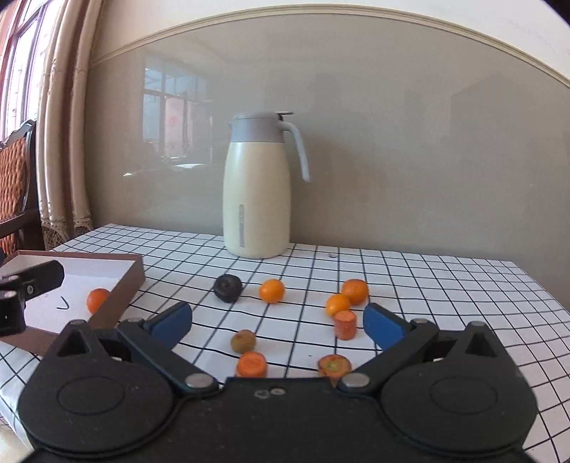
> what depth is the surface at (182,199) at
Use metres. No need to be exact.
0.64
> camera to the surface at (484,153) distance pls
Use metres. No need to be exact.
0.45
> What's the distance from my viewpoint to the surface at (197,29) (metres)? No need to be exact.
0.49
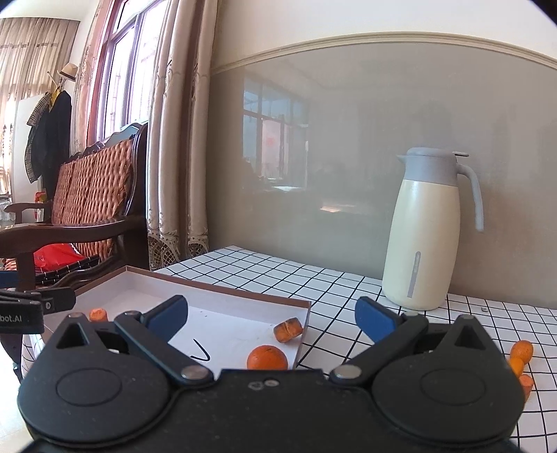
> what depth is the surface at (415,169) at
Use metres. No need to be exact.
0.37
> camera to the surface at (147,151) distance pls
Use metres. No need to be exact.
0.71
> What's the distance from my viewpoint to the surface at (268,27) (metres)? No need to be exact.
0.58
